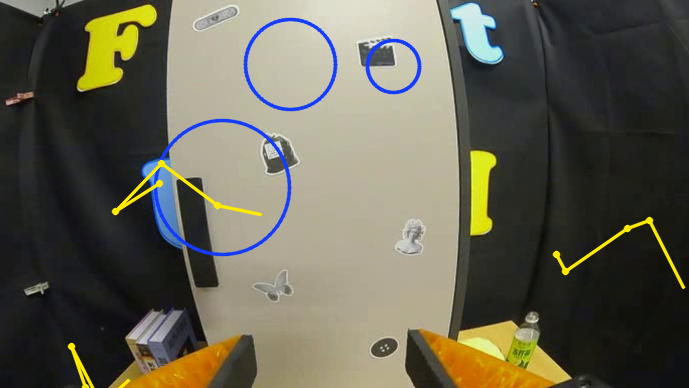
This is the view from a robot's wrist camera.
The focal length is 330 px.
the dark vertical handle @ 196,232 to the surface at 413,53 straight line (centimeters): 37.2
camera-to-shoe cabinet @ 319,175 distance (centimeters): 39.3
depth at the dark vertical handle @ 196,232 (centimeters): 37.7
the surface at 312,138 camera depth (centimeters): 38.6
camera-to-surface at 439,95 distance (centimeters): 38.3
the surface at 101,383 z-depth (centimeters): 78.8
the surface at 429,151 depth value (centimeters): 39.4
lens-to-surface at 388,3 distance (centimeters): 36.5
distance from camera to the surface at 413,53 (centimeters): 37.6
